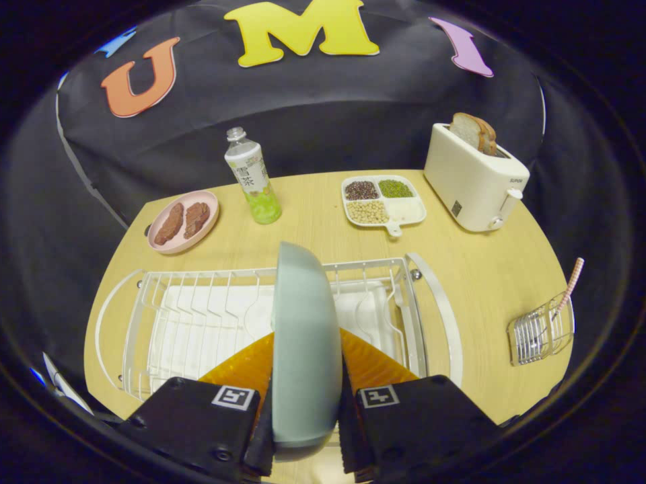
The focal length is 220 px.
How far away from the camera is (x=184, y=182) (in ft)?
1.873

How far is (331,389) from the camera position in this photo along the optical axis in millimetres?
71

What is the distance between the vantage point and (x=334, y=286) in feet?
0.993

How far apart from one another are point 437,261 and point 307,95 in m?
0.523

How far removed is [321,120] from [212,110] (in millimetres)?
295

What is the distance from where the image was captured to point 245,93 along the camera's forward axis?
39.2cm

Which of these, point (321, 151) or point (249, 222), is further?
point (321, 151)

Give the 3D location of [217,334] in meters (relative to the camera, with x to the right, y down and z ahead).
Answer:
(-0.153, 0.155, 0.263)

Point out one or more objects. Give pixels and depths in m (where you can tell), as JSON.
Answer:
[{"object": "pale grey-green round plate", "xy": [303, 336]}, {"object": "wooden table", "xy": [478, 282], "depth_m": 0.292}, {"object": "white wire dish rack", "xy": [196, 316]}]

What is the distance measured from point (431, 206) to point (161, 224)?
0.652m

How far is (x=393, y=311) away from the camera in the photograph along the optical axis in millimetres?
276

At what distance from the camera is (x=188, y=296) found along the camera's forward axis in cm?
30.4

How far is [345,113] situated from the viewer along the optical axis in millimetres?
472

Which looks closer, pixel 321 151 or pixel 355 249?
pixel 355 249

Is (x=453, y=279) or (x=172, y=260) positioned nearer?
(x=453, y=279)

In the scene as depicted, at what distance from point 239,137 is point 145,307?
0.399m

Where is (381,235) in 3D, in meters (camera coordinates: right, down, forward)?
(0.104, -0.013, 0.379)

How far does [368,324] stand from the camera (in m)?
0.262
